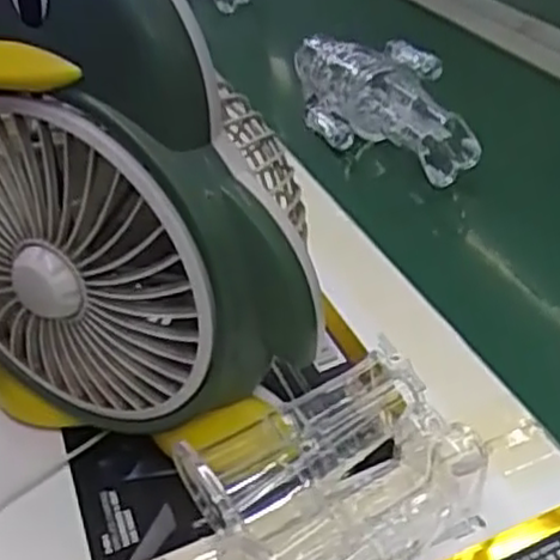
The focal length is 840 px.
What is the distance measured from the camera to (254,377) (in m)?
0.468

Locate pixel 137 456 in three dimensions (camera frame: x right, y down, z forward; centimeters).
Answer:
(-8.4, 10.5, 50.6)

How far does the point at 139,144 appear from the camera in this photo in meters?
0.401

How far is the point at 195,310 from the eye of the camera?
425mm

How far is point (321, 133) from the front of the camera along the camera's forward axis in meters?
0.859

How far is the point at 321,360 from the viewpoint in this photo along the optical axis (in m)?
0.548

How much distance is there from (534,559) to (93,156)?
0.284 metres

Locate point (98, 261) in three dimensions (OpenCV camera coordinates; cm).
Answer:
(-8.9, -0.8, 43.4)

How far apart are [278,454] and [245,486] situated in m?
0.024

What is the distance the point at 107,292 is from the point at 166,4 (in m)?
0.143

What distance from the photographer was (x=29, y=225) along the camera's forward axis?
450 millimetres

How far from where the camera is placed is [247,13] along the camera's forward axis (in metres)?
1.635

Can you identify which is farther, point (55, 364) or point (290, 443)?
point (55, 364)

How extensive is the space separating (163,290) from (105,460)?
0.458 feet

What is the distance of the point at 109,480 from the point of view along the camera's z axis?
1.624ft

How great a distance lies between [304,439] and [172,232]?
126mm

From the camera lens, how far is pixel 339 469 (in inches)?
17.31

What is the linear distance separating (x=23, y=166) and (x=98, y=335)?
0.095 m

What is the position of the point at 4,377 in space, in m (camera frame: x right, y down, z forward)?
(-0.173, 0.063, 0.556)

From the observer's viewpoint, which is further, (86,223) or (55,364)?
(55,364)
